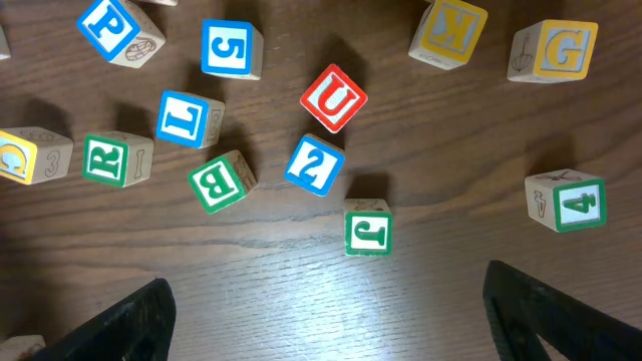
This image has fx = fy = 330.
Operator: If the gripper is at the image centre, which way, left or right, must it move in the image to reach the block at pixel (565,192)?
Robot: right
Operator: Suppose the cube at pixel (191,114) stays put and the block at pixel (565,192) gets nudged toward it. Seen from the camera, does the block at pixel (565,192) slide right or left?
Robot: left
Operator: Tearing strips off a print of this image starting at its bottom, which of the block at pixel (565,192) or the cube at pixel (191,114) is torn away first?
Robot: the block
